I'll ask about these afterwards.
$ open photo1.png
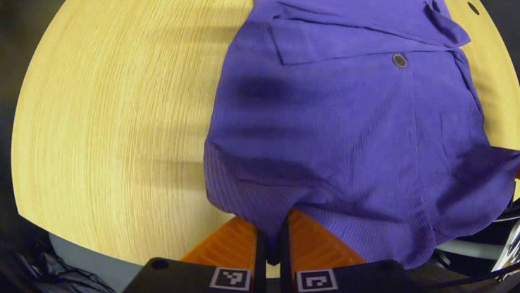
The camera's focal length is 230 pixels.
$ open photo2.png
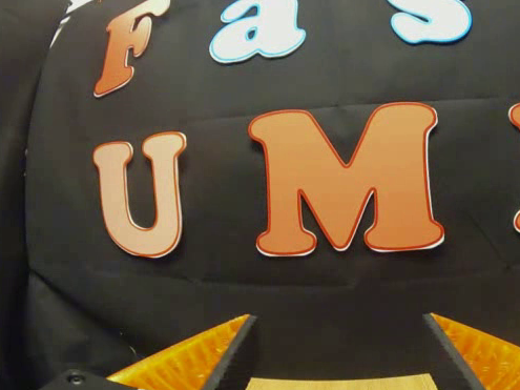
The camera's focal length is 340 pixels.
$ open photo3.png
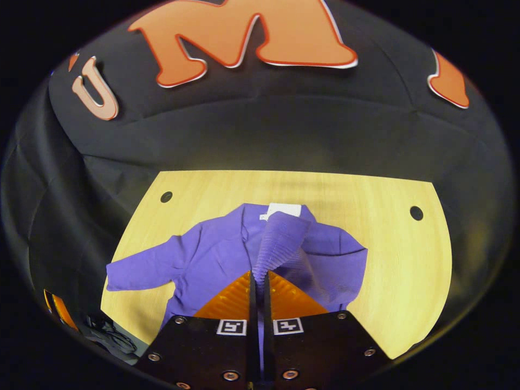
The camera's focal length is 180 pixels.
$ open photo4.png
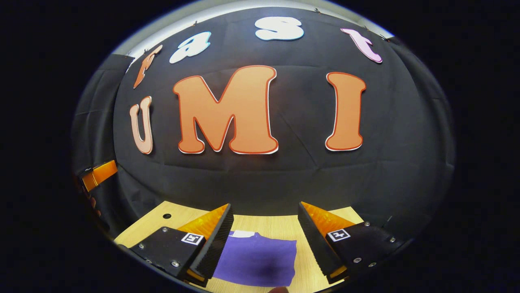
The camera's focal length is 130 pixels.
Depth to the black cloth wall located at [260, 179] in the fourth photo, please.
Roughly 45.3 cm from the viewpoint.
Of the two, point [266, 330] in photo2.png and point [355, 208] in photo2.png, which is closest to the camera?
Looks like point [355, 208] in photo2.png.
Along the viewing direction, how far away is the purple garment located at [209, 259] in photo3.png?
It's about 40.3 cm away.
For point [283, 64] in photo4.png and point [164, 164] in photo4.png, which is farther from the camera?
Point [164, 164] in photo4.png is the more distant one.
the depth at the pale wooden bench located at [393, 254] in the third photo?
Around 31.9 cm.
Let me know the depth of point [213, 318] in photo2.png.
That's 80.5 cm.
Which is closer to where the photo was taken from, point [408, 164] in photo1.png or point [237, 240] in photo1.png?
Point [237, 240] in photo1.png is the nearer one.
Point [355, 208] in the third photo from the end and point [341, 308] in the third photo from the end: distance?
I get 26.7 cm.
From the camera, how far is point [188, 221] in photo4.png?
Roughly 48.7 cm from the viewpoint.
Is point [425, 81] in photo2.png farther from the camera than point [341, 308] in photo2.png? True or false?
False.
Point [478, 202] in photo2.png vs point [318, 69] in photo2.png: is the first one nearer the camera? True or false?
True.
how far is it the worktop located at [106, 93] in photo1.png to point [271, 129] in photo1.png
I'd say 20.8 cm.
